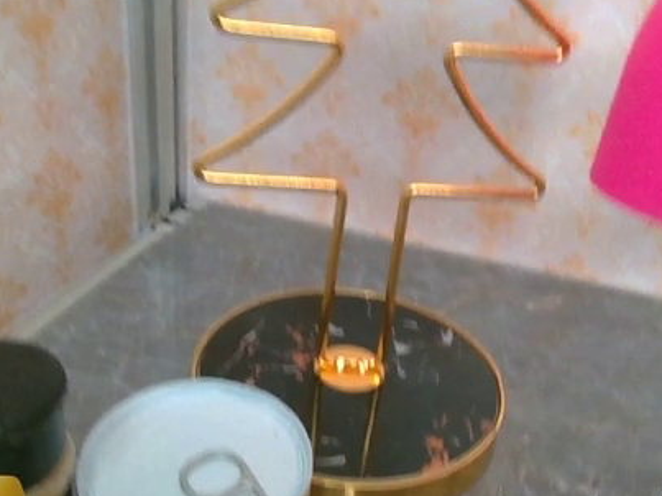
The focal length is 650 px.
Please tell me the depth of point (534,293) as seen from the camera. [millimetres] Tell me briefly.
About 454mm.
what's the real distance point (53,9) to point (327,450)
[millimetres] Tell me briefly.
roughly 336mm
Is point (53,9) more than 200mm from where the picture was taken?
Yes.
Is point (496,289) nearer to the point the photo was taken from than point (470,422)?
No.
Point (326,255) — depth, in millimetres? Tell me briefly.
477mm from the camera.
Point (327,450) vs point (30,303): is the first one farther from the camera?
No.
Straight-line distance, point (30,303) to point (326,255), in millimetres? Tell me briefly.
They're about 214mm apart.
